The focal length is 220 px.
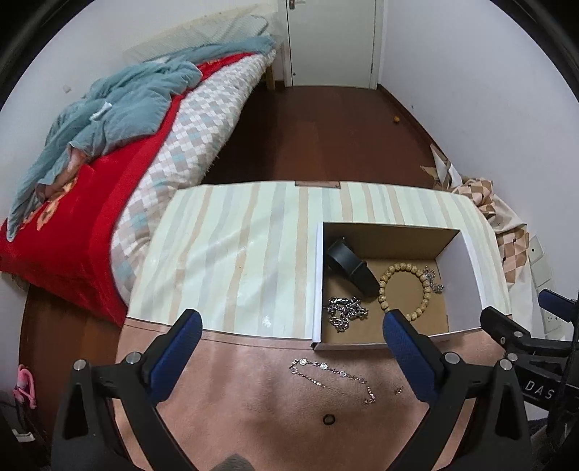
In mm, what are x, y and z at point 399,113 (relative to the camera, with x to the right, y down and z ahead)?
(872, -1066, 1400)

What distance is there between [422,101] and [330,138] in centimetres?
74.3

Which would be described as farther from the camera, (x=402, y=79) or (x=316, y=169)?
(x=402, y=79)

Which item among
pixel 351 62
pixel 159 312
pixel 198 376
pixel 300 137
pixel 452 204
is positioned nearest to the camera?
pixel 198 376

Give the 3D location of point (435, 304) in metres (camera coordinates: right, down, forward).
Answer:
(0.180, 0.073, 0.229)

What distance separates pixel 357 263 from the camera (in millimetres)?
209

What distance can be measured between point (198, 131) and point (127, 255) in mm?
352

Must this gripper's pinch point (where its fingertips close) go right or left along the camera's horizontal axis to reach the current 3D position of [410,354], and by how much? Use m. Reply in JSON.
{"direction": "right", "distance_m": 0.049}

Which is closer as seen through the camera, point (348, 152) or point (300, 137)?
point (348, 152)

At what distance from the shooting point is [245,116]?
140.9cm

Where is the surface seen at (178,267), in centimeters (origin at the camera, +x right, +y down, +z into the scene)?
(-15.4, 2.9, 27.6)

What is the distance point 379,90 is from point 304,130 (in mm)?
1212

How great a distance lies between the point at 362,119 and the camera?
4.339 feet

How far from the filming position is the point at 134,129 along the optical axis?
1.301 ft

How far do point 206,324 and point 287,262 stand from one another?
0.406 feet

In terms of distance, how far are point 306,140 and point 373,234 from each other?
3.672 ft

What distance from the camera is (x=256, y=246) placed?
28.8 centimetres

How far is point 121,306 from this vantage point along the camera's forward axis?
294 mm

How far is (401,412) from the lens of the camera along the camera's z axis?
0.168 m

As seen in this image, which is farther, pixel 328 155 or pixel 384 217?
pixel 328 155

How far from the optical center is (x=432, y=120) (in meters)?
1.010

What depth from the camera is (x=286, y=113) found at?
1.393 m

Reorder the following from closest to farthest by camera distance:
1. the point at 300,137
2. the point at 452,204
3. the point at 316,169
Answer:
the point at 452,204 < the point at 316,169 < the point at 300,137

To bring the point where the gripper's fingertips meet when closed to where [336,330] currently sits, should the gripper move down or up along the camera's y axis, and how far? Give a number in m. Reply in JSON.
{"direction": "down", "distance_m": 0.056}

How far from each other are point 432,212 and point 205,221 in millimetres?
359

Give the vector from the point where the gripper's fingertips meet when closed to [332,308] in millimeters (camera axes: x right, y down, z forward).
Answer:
(46, 34, 106)

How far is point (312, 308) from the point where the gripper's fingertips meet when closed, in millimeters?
119
